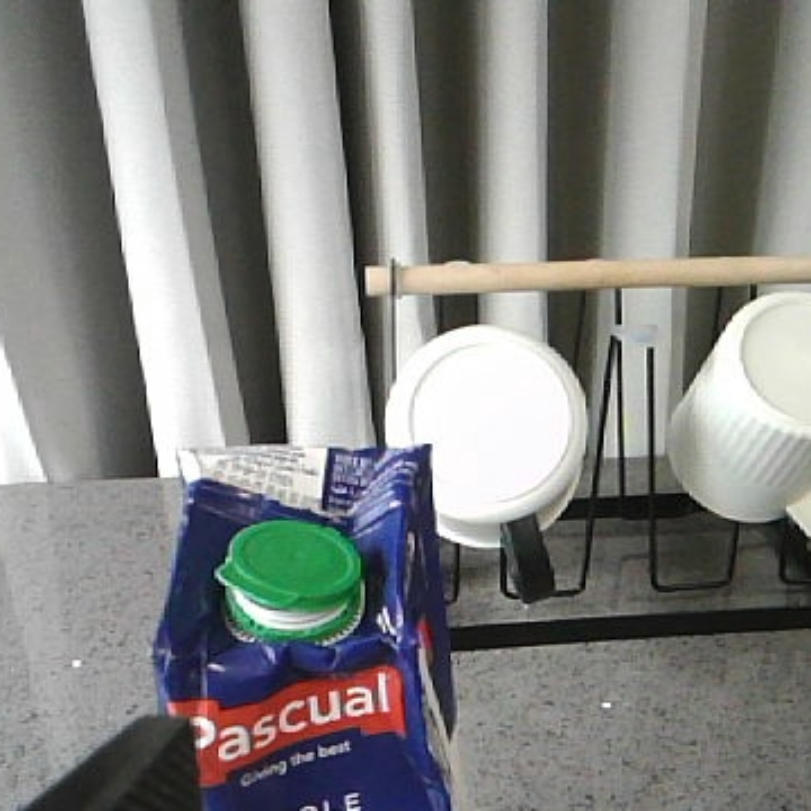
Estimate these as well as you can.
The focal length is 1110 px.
(1) how wide the green cap is?
Solution: 3.2 cm wide.
(2) Camera distance of the green cap?
Solution: Close to 24.6 cm.
